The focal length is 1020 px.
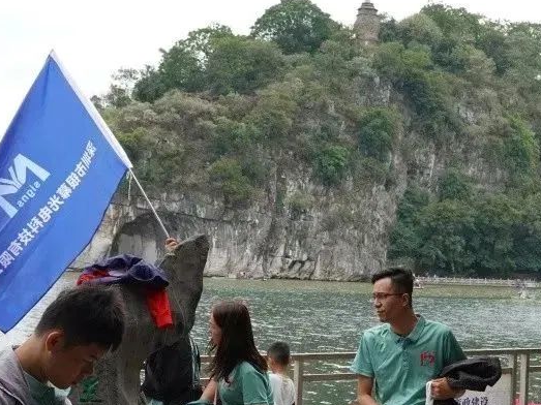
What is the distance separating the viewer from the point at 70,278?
259 ft

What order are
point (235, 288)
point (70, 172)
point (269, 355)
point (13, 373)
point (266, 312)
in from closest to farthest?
point (13, 373) < point (70, 172) < point (269, 355) < point (266, 312) < point (235, 288)

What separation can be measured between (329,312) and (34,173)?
54.7m

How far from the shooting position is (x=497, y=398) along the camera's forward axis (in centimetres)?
708

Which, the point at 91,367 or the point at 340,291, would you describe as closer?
the point at 91,367

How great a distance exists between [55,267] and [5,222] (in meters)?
0.33

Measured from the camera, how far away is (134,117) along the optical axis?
81.3 meters

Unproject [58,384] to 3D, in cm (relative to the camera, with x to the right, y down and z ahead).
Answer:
(-47, 41, 235)

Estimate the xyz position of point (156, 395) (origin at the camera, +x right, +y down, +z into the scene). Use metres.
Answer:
(-0.54, 0.93, 5.00)

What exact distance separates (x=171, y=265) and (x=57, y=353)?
192 centimetres

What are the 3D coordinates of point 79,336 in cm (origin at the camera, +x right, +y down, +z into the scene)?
(-42, 30, 232)

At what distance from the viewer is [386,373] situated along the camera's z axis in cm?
418

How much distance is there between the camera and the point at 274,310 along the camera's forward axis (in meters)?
59.0

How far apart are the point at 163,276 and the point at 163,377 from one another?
111 centimetres

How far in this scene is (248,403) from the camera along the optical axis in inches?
162

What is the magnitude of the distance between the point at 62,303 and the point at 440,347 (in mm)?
2108

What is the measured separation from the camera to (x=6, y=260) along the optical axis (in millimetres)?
4654

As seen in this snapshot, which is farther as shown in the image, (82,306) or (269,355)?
(269,355)

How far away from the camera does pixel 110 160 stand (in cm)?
484

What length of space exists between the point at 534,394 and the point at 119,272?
14.8ft

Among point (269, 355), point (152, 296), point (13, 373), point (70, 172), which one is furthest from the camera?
point (269, 355)

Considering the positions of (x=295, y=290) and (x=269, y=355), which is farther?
(x=295, y=290)

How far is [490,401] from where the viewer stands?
7046mm
